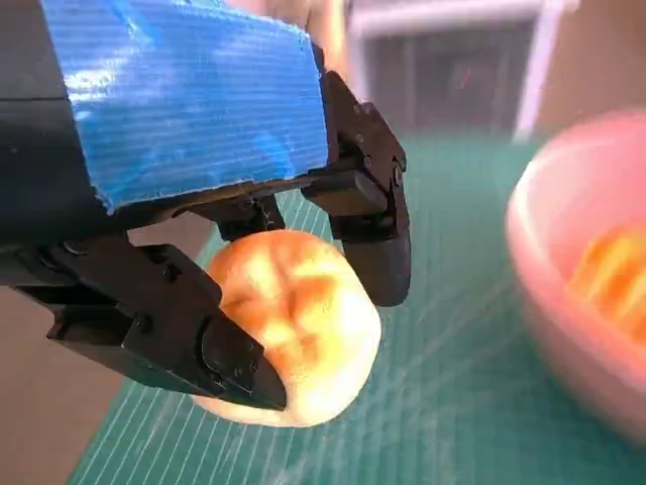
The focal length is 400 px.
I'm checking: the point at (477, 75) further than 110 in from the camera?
No.
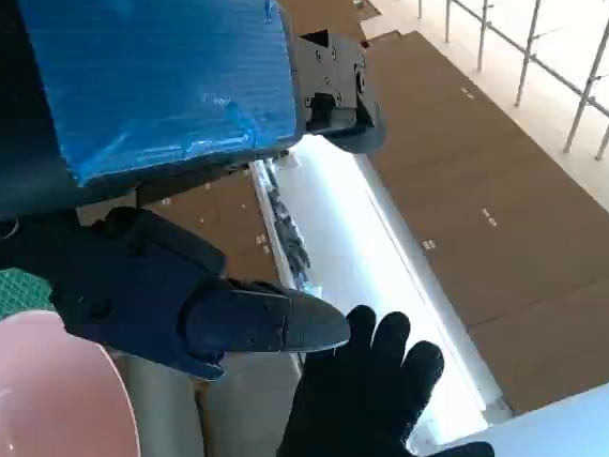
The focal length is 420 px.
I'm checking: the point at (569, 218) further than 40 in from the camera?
Yes.
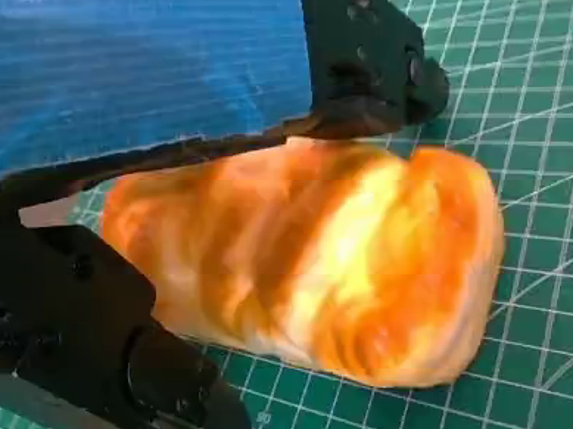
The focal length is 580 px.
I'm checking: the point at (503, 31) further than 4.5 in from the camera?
Yes.
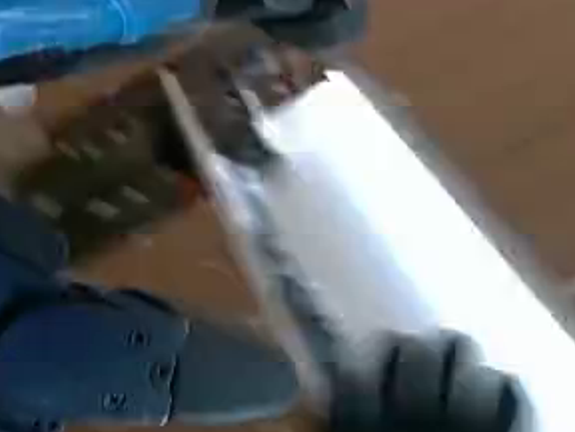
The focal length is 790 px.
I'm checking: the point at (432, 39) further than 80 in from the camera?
Yes.
